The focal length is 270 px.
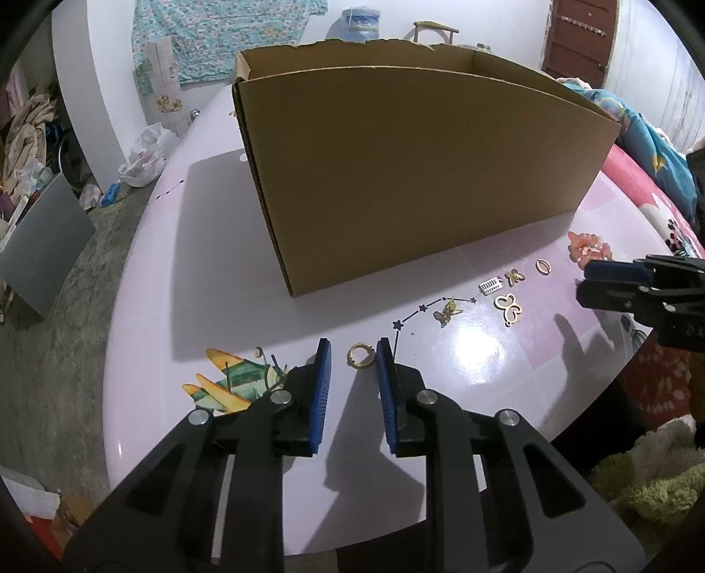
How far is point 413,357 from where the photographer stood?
0.426ft

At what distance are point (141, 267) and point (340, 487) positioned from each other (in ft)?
0.646

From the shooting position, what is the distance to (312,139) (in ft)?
0.260

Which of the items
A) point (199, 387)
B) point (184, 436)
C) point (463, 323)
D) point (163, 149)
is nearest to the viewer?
point (184, 436)

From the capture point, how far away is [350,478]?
95 mm

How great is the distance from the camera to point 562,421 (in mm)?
103

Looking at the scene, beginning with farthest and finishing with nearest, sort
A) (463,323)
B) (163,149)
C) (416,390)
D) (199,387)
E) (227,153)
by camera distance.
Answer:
(163,149) > (227,153) > (463,323) > (199,387) > (416,390)

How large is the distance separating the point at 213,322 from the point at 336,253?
0.080 m

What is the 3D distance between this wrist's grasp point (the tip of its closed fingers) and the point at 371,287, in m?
0.039

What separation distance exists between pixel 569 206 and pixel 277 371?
0.938 ft

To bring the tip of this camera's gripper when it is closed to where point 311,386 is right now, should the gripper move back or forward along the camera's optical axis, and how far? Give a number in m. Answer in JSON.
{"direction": "back", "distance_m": 0.044}

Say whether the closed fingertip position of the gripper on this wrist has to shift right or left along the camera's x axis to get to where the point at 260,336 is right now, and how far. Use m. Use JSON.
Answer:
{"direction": "left", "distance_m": 0.049}

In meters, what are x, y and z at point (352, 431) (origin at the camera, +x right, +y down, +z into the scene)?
(-0.001, 0.068, 0.108)

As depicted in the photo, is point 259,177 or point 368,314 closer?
point 259,177

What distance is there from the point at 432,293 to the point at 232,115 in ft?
1.295

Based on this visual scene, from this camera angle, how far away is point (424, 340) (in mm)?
135

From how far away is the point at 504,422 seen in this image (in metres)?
0.062

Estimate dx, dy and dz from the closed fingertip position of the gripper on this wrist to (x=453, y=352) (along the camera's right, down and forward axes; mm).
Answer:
(52, 3, 0)

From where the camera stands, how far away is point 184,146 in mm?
278

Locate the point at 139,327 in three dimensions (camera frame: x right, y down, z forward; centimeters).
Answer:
(-13.8, 3.0, 13.1)

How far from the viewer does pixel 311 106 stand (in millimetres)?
69

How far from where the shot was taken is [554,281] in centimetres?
15.8

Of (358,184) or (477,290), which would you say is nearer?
(358,184)

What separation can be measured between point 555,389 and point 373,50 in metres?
0.340

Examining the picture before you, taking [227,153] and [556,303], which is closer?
[556,303]

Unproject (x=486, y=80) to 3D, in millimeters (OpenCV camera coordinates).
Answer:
(51, -76, 73)

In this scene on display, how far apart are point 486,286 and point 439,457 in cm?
12.5
